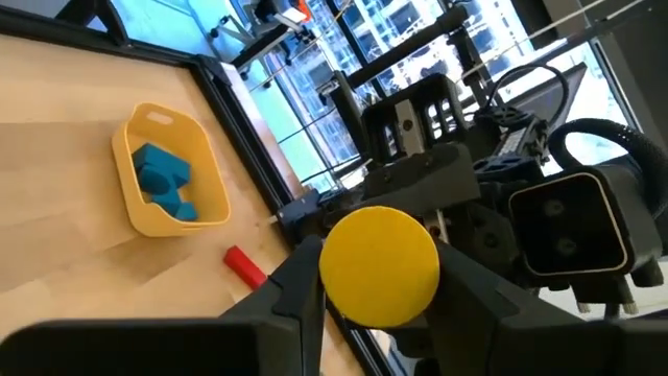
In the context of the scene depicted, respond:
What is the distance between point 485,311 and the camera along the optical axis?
61 millimetres

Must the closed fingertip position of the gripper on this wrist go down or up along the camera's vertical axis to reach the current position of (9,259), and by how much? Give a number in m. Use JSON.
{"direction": "down", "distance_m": 0.035}

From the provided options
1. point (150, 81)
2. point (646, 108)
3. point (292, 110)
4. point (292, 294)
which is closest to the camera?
point (292, 294)

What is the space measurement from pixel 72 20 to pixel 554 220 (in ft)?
1.830

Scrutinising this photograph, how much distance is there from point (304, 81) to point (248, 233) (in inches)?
117.15

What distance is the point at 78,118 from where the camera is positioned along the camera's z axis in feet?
1.200

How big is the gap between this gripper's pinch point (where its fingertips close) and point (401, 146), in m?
0.110

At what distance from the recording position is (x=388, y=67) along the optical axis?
1.016m

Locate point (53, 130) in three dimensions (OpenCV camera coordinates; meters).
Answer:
(-0.285, -0.061, 0.336)

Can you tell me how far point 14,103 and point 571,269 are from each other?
0.459 m

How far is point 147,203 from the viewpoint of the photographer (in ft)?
1.129

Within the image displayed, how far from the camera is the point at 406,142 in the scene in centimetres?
19.6

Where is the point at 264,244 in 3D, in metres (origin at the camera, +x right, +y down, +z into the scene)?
(-0.119, 0.088, 0.555)

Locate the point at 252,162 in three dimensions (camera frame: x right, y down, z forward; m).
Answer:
(-0.152, -0.051, 0.605)

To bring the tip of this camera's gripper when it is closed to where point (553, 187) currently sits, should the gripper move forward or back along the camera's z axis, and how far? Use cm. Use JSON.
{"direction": "forward", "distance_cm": 5.1}

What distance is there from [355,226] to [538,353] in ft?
0.146

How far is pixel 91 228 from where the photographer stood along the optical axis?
32.5cm

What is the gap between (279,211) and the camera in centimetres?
59.6

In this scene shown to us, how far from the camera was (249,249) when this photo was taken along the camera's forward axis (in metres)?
0.519

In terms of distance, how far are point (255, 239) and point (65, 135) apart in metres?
0.280

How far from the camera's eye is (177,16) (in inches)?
92.84

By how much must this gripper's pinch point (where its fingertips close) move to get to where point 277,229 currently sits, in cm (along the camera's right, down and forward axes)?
(-11.8, 4.9, 49.6)

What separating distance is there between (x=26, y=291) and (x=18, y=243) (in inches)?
1.57

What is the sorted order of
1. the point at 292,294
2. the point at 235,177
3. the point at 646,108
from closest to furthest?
the point at 292,294 < the point at 235,177 < the point at 646,108

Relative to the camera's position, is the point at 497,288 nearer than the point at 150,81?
Yes

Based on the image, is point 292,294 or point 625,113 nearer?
point 292,294

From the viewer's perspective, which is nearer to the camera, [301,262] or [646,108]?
[301,262]
